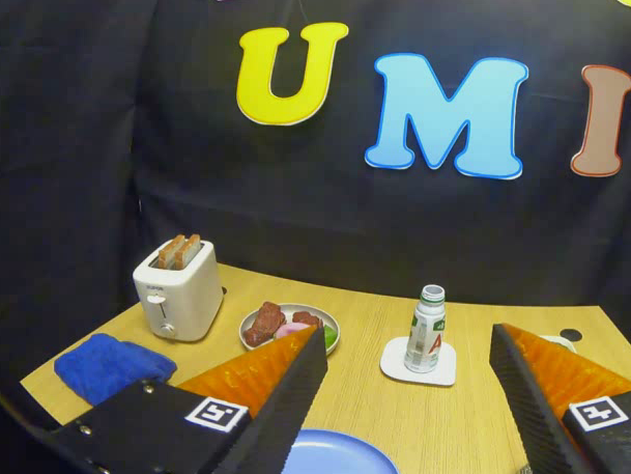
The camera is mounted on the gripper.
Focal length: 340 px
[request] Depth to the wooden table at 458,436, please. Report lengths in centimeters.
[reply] Looks like 39.5 centimeters.
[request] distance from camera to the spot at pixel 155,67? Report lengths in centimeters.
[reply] About 89.7 centimeters from the camera.
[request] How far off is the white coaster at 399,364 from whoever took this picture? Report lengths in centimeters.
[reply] I'd say 58.1 centimeters.
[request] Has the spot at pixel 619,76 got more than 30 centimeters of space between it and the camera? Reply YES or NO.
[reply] YES
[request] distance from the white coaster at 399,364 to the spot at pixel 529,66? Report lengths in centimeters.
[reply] ~74.3 centimeters
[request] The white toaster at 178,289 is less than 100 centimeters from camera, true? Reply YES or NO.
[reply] YES
